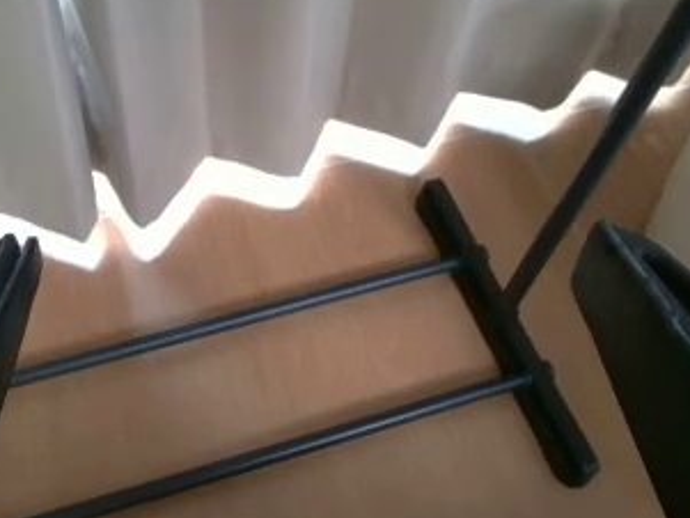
Operator: i need the depth for point (333, 193)
Tell me briefly.
Robot: The camera is separated from point (333, 193) by 100.9 centimeters.
Operator: Camera distance of point (67, 69)? Tell me briefly.
Robot: Along the camera's viewing axis, point (67, 69) is 68.8 centimeters out.
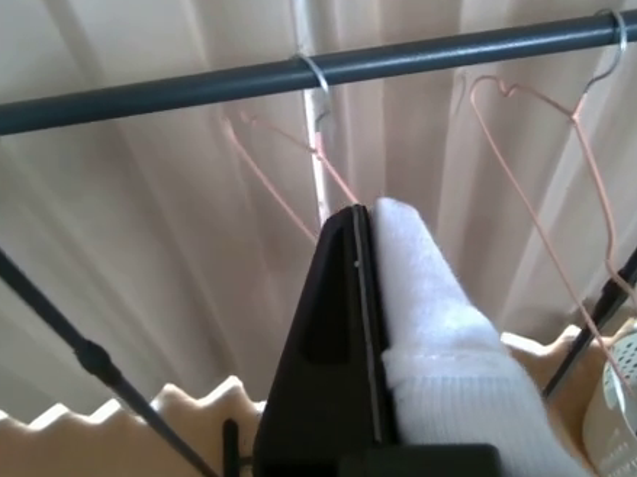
Operator: i need the depth for point (578, 258)
Tell me briefly.
Robot: The camera is separated from point (578, 258) by 110.0 centimeters.
Operator: Camera distance of point (589, 421)? Tell me briefly.
Robot: Along the camera's viewing axis, point (589, 421) is 118.2 centimeters out.
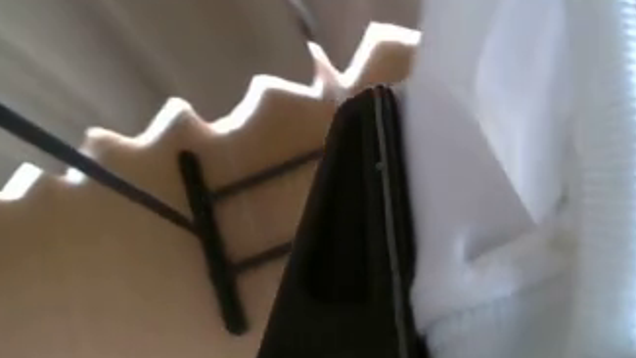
Operator: i need the depth for point (81, 106)
Tell me briefly.
Robot: The camera is separated from point (81, 106) by 126.5 centimeters.
Operator: Camera distance of point (147, 239)? Tell me briefly.
Robot: Along the camera's viewing axis, point (147, 239) is 139.2 centimeters out.
